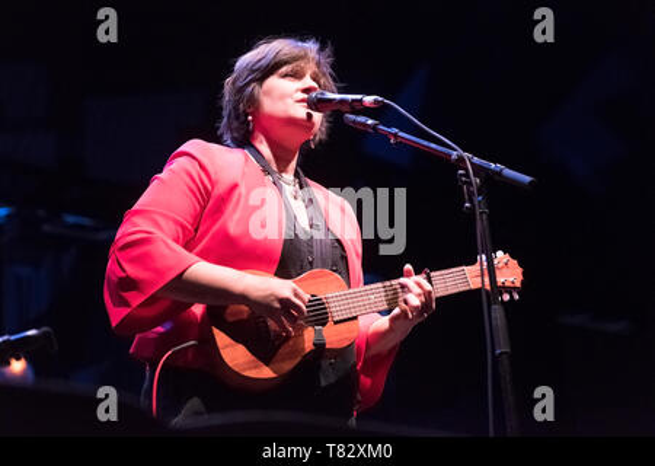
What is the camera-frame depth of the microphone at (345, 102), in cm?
246.4
